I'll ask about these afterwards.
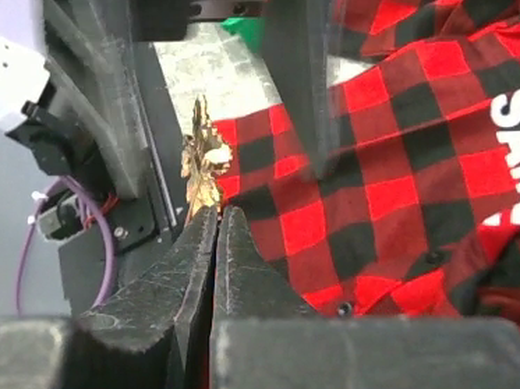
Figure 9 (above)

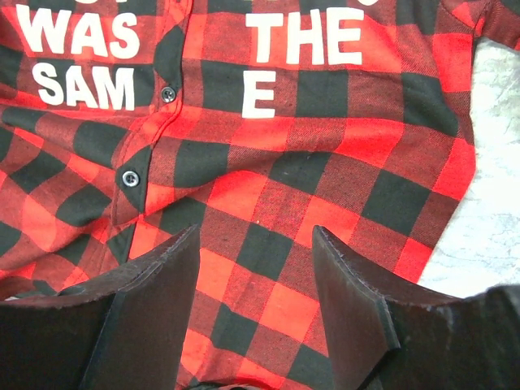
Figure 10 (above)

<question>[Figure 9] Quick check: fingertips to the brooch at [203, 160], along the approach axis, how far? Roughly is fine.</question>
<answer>~13 mm</answer>
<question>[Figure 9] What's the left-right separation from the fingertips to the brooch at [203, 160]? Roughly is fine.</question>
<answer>4 mm left</answer>
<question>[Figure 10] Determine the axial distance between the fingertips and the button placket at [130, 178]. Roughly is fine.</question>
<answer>~78 mm</answer>
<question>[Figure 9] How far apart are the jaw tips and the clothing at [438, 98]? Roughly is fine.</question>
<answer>~379 mm</answer>
